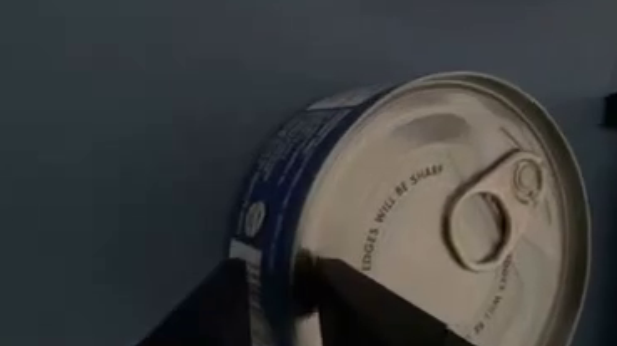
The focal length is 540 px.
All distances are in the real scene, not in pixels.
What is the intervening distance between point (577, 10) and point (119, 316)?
0.171 meters

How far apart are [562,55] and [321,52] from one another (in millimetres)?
91

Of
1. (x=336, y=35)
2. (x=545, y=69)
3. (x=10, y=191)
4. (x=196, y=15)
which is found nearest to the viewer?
(x=10, y=191)

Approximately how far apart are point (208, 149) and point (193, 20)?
0.029 m

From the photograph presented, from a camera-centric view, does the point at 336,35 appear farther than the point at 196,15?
Yes

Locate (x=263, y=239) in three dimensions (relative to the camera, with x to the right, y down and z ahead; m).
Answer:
(-0.010, 0.014, 0.112)

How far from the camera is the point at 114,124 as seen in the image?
11.4 cm

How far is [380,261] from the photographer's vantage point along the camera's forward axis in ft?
0.377

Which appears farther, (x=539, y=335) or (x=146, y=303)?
(x=539, y=335)

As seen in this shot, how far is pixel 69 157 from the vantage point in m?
0.109

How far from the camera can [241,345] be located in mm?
77

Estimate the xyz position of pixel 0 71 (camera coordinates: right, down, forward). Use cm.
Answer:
(-6.1, -2.1, 10.1)

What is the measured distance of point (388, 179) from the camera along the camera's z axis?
115 mm

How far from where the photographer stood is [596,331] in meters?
0.202

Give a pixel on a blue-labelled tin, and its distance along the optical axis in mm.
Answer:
(427,234), 121 mm

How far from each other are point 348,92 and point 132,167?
0.182ft

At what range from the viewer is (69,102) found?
0.356 feet

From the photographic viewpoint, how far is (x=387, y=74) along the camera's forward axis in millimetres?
152
